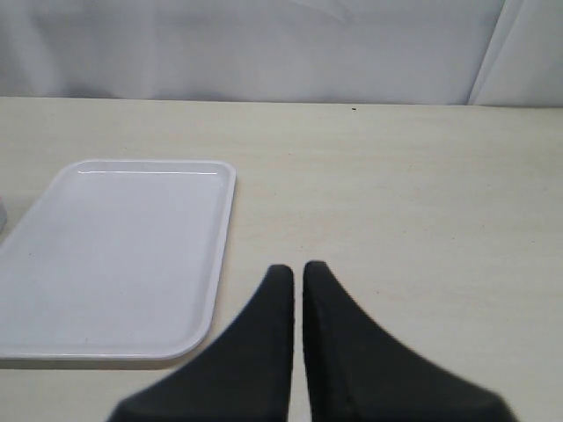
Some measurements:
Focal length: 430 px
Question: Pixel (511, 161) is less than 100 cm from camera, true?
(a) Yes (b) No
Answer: (a) Yes

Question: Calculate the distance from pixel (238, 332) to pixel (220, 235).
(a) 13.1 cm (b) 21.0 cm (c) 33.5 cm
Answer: (c) 33.5 cm

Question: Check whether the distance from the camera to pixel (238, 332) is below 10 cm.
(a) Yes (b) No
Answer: (a) Yes

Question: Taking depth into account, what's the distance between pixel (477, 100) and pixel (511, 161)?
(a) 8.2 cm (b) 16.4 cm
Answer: (b) 16.4 cm

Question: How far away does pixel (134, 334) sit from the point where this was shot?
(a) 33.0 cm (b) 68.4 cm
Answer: (a) 33.0 cm

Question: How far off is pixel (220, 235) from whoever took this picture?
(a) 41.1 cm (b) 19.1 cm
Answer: (a) 41.1 cm

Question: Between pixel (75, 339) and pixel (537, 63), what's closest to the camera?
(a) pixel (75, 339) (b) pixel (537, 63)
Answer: (a) pixel (75, 339)

